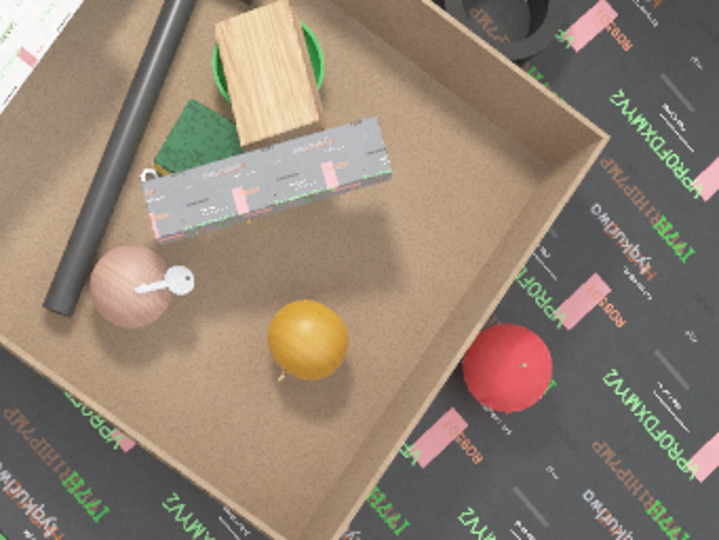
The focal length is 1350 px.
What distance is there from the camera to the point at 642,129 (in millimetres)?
1197

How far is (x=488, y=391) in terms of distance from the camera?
42.77 inches

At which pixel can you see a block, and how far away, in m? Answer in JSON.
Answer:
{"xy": [268, 76], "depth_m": 1.041}

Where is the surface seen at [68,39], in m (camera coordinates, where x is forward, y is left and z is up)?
(1.099, 0.238, 0.189)

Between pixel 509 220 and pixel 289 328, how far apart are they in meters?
0.229

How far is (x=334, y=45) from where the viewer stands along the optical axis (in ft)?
3.756

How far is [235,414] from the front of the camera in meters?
1.092

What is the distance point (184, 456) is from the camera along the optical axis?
1.080 m

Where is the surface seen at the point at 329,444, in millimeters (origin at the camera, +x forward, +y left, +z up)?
(1105, 24, -142)

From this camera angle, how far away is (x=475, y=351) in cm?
109.4

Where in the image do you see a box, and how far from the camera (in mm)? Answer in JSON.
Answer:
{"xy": [266, 180], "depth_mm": 1014}

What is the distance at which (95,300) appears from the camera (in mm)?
1036

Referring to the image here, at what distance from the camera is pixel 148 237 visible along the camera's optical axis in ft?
3.588
